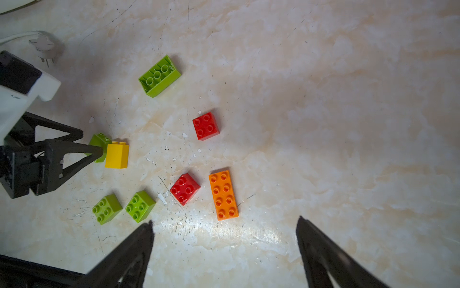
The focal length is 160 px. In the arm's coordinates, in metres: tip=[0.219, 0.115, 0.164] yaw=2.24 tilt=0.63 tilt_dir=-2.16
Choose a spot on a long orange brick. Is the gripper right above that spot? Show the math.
Long orange brick: at (223, 195)
Spot straight below the gripper: (247, 189)
Offset right in the picture ≈ -0.035 m
Offset up in the picture ≈ -0.008 m
Picture right, in the arm's axes = (cos(yaw), sin(yaw)) = (cos(2.24), sin(2.24)) = (-0.620, 0.784)
Picture up, in the arm's axes = (-sin(yaw), cos(yaw)) = (-0.784, -0.620)
Move = offset right · picture right + offset up · picture up = -0.035 · (-0.620, 0.784) + (-0.008) · (-0.784, -0.620) = (0.028, -0.022) m
Target = tip + move = (0.219, 0.115) + (0.028, -0.022) = (0.247, 0.093) m
Distance to move = √(0.028² + (-0.022)²) = 0.036 m
Lined up (within 0.02 m)? 0.036 ≥ 0.02, so no
